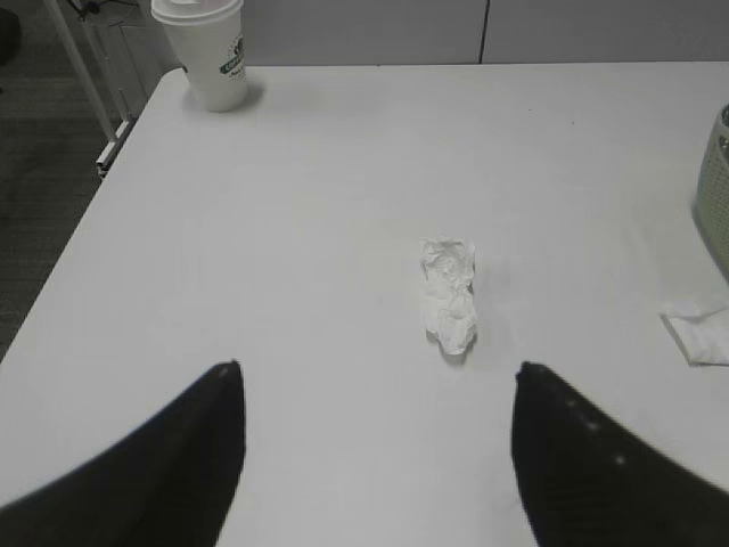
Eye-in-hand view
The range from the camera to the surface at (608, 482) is 0.077 meters.
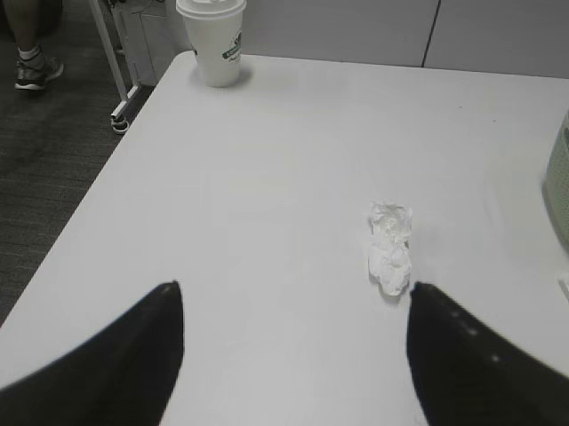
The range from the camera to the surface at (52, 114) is 1.480 meters.
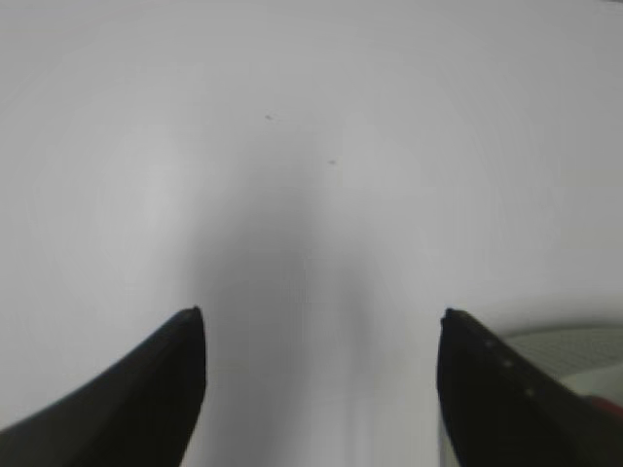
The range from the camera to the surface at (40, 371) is 0.269 meters.
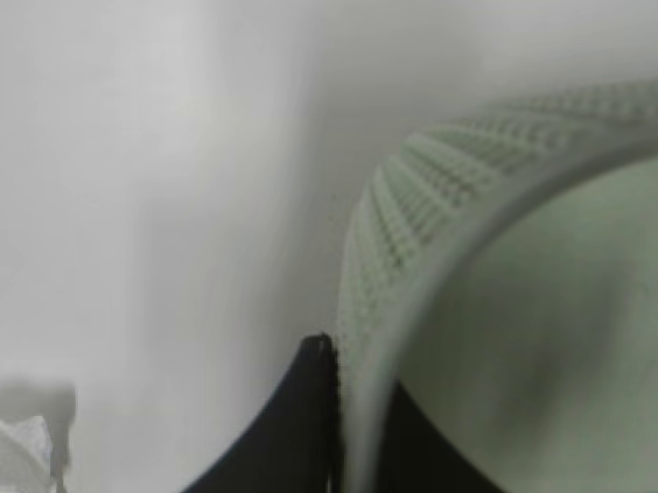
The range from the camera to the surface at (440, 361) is 0.170 meters.
